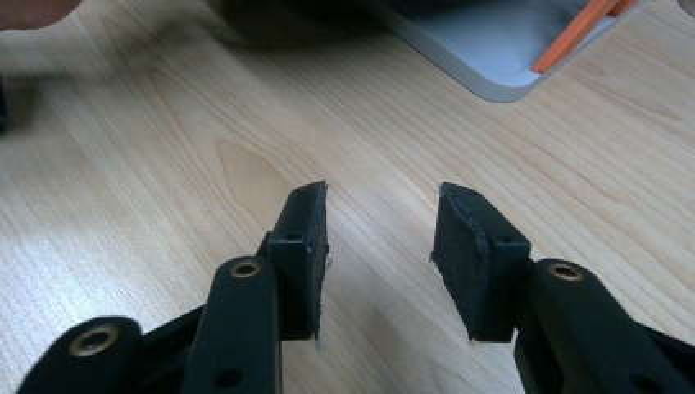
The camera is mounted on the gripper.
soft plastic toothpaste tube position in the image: No soft plastic toothpaste tube in view.
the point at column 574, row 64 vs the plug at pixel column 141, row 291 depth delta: Can't see any plug.
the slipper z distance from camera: Not in this picture.
Euclidean distance the point at column 372, row 225 to the orange leg at pixel column 576, row 33: 15.6 centimetres.
